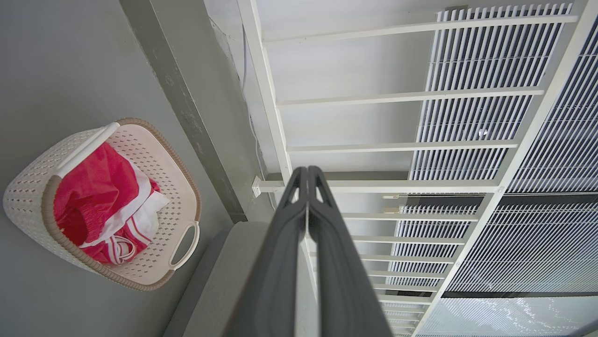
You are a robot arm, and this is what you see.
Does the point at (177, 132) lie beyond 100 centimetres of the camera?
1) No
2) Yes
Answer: 1
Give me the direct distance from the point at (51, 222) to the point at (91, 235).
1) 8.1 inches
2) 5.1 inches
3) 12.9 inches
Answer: 2
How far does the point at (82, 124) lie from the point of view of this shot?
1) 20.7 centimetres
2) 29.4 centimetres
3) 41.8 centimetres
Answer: 3
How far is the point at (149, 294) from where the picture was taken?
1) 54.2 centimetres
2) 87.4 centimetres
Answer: 1
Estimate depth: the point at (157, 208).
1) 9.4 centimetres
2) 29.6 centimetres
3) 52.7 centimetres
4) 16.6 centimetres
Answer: 3
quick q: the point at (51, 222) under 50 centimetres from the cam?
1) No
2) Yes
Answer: 2
